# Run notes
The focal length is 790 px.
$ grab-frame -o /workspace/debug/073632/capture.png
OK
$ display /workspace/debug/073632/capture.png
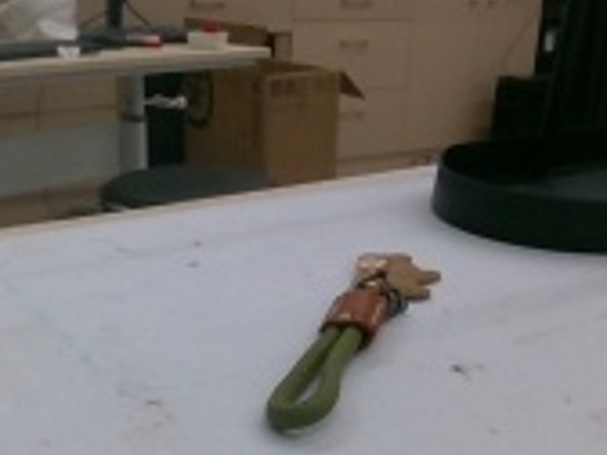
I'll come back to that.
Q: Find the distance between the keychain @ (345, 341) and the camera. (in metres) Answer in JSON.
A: {"answer_m": 0.29}
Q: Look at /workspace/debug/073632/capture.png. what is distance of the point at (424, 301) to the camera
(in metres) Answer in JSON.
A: {"answer_m": 0.37}
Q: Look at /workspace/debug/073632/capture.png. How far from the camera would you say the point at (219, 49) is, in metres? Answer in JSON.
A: {"answer_m": 1.77}
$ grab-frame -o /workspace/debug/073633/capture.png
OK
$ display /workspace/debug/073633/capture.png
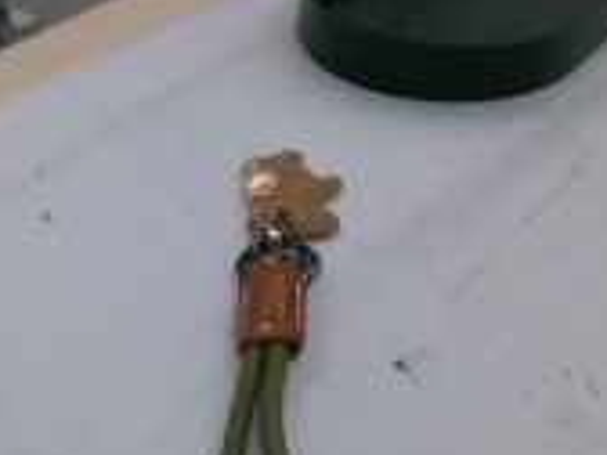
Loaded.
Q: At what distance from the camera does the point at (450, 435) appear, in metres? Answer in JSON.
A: {"answer_m": 0.24}
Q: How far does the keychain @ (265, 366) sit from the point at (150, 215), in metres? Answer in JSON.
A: {"answer_m": 0.10}
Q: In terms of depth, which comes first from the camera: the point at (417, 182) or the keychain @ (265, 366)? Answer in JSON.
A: {"answer": "keychain @ (265, 366)"}
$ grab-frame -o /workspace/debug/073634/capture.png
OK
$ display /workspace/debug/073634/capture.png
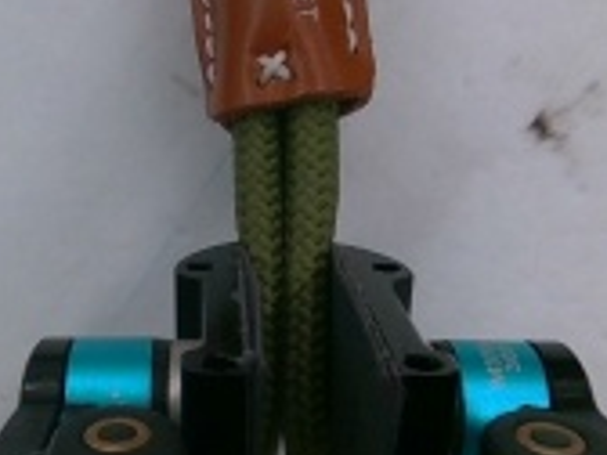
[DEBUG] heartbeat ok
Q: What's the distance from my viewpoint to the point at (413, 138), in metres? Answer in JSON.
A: {"answer_m": 0.13}
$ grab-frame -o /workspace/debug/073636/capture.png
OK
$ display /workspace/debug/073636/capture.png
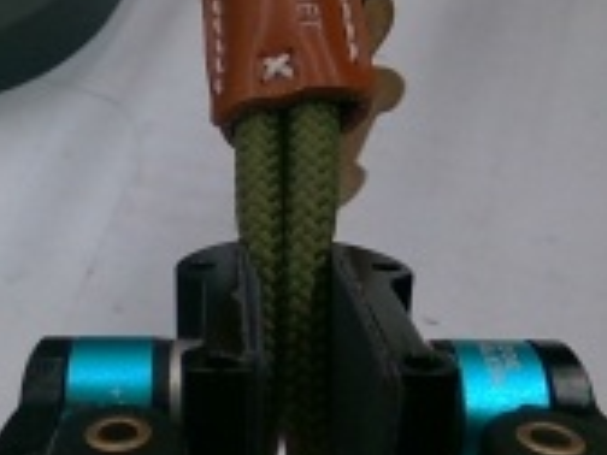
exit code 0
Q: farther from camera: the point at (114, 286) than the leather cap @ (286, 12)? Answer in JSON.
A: {"answer": true}
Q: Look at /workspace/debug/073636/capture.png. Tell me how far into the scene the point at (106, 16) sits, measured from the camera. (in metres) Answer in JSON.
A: {"answer_m": 0.31}
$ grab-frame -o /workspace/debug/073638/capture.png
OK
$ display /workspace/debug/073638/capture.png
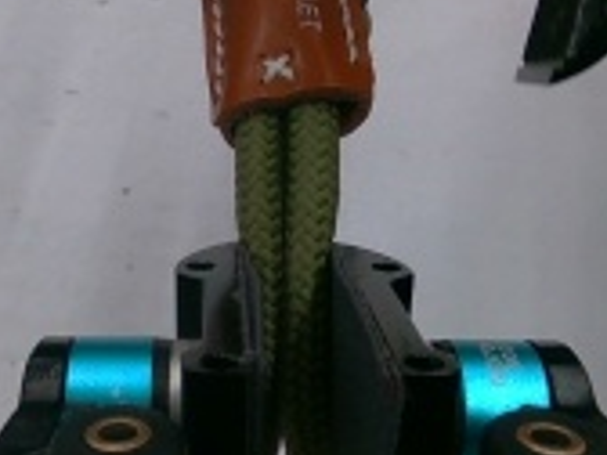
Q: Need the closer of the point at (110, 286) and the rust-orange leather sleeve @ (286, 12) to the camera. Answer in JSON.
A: {"answer": "rust-orange leather sleeve @ (286, 12)"}
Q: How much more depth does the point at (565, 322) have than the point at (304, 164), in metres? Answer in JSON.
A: {"answer_m": 0.15}
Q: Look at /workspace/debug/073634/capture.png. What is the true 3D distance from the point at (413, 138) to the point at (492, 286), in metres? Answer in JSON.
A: {"answer_m": 0.03}
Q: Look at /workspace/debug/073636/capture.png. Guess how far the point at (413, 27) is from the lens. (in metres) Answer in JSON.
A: {"answer_m": 0.32}
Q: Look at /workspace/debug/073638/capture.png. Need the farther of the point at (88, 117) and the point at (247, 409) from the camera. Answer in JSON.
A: {"answer": "point at (88, 117)"}
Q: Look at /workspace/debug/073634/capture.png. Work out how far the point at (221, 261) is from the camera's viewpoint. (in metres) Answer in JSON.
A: {"answer_m": 0.09}
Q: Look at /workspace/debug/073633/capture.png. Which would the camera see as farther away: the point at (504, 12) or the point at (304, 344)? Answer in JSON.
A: {"answer": "point at (504, 12)"}
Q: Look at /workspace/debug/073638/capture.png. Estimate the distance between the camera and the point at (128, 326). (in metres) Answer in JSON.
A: {"answer_m": 0.23}
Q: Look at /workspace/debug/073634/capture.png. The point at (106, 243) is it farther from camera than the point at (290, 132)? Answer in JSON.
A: {"answer": true}
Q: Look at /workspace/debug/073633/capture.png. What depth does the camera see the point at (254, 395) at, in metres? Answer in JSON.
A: {"answer_m": 0.24}
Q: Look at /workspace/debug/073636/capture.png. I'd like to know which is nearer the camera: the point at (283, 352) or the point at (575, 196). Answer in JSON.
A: {"answer": "point at (283, 352)"}
